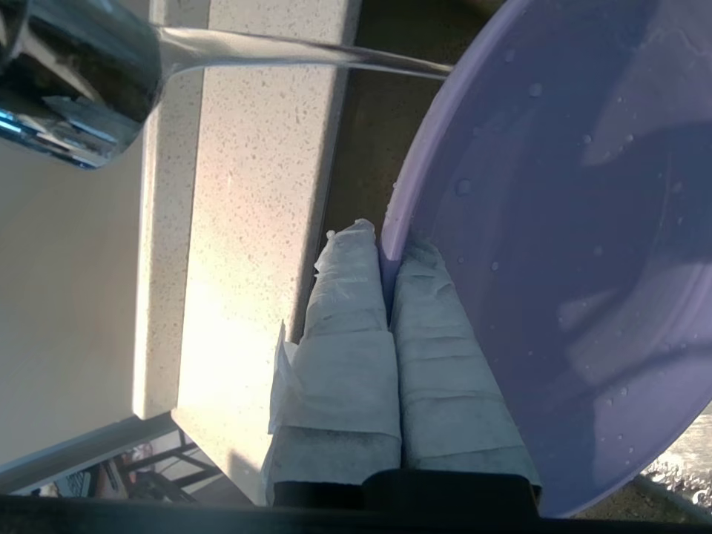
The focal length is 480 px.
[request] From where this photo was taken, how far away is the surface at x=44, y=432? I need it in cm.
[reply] Looks like 44.7 cm.
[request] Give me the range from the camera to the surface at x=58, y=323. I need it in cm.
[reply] 42.6 cm from the camera.
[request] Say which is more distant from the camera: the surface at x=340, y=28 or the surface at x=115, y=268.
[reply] The farther one is the surface at x=115, y=268.
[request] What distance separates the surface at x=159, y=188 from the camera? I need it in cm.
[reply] Approximately 44.6 cm.
